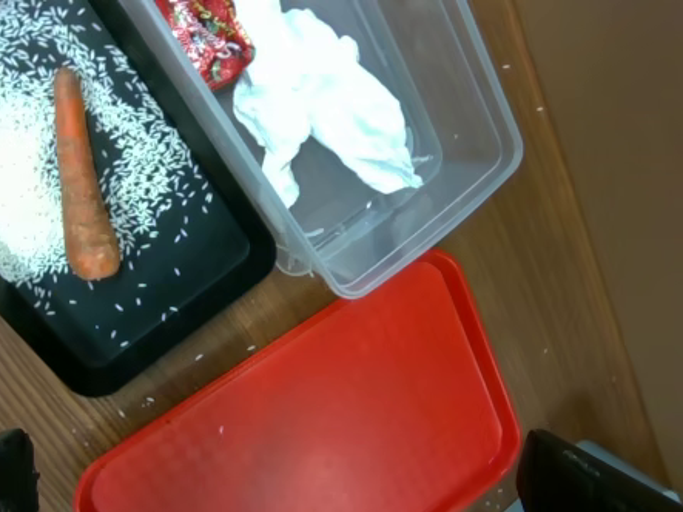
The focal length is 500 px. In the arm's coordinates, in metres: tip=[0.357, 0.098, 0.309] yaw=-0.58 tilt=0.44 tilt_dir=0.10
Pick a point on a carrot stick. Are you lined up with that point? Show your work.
Carrot stick: at (91, 253)
Spot straight below the gripper: (139, 249)
Gap right in the picture ~ -0.034 m
Gap up in the picture ~ 0.003 m
Picture right, in the arm's axes = (cos(yaw), sin(yaw)) = (cos(-0.58), sin(-0.58)) = (0.836, -0.548)
Picture up, in the arm's axes = (-sin(yaw), cos(yaw)) = (0.548, 0.836)
Move = gap right * picture right + gap up * picture up = -0.034 * (0.836, -0.548) + 0.003 * (0.548, 0.836) = (-0.027, 0.021) m
Goal = tip + move = (0.357, 0.098) + (-0.027, 0.021) = (0.330, 0.119) m
Length of the move = sqrt((-0.027)**2 + 0.021**2) = 0.034 m
Lined up (within 0.02 m)? 0.034 >= 0.02, so no
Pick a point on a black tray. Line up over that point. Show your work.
Black tray: at (222, 259)
Spot straight below the gripper: (139, 249)
Gap right in the picture ~ 0.067 m
Gap up in the picture ~ -0.011 m
Picture right, in the arm's axes = (cos(yaw), sin(yaw)) = (cos(-0.58), sin(-0.58)) = (0.836, -0.548)
Picture up, in the arm's axes = (-sin(yaw), cos(yaw)) = (0.548, 0.836)
Move = gap right * picture right + gap up * picture up = 0.067 * (0.836, -0.548) + (-0.011) * (0.548, 0.836) = (0.050, -0.046) m
Goal = tip + move = (0.357, 0.098) + (0.050, -0.046) = (0.407, 0.052) m
Length of the move = sqrt(0.050**2 + (-0.046)**2) = 0.068 m
Already lined up (within 0.02 m)? 0.068 >= 0.02, so no
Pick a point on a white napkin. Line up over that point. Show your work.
White napkin: at (307, 93)
Spot straight below the gripper: (139, 249)
Gap right in the picture ~ 0.124 m
Gap up in the picture ~ 0.118 m
Picture right, in the arm's axes = (cos(yaw), sin(yaw)) = (cos(-0.58), sin(-0.58)) = (0.836, -0.548)
Picture up, in the arm's axes = (-sin(yaw), cos(yaw)) = (0.548, 0.836)
Move = gap right * picture right + gap up * picture up = 0.124 * (0.836, -0.548) + 0.118 * (0.548, 0.836) = (0.168, 0.031) m
Goal = tip + move = (0.357, 0.098) + (0.168, 0.031) = (0.525, 0.129) m
Length of the move = sqrt(0.168**2 + 0.031**2) = 0.171 m
Already lined up (within 0.02 m)? 0.171 >= 0.02, so no
